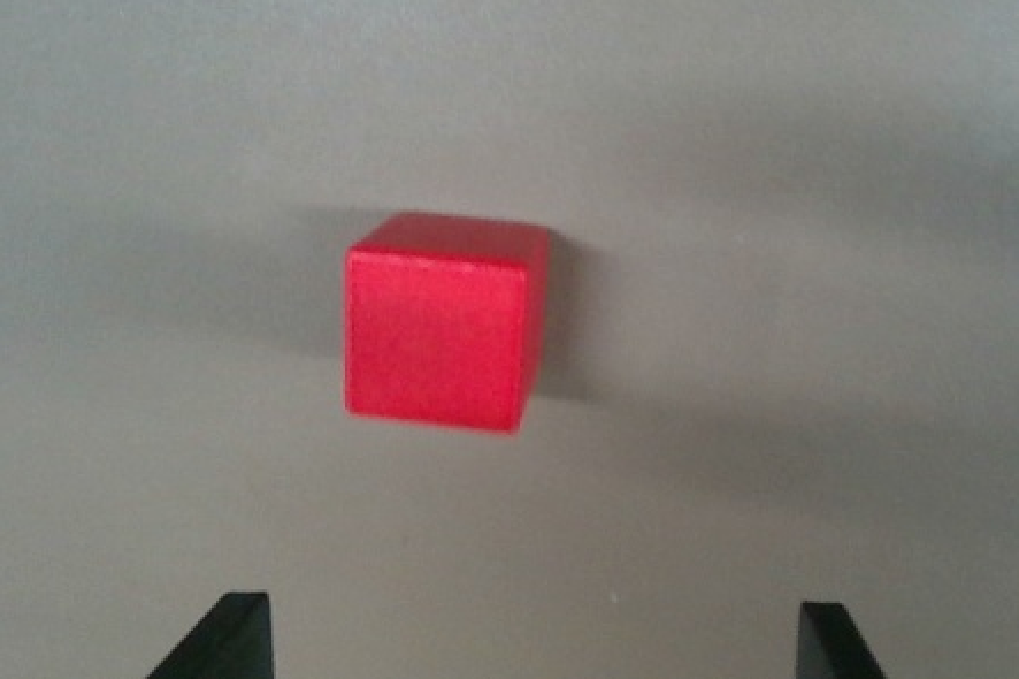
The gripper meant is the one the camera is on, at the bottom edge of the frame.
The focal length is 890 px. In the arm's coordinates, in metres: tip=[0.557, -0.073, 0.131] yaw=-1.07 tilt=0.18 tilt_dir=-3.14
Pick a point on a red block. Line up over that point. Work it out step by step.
Red block: pixel (442, 291)
Where the gripper would land: (594, 408)
Gap right in the picture ≈ -0.035 m
Gap up in the picture ≈ 0.051 m
Picture right, in the arm's axes = (cos(yaw), sin(yaw)) = (cos(-1.07), sin(-1.07)) = (0.480, -0.877)
Picture up, in the arm's axes = (-sin(yaw), cos(yaw)) = (0.877, 0.480)
Move = gap right × picture right + gap up × picture up = -0.035 × (0.480, -0.877) + 0.051 × (0.877, 0.480) = (0.028, 0.055) m
Target = tip + move = (0.557, -0.073) + (0.028, 0.055) = (0.585, -0.018) m
Length of the move = √(0.028² + 0.055²) = 0.062 m
Already lined up (within 0.02 m)? 0.062 ≥ 0.02, so no
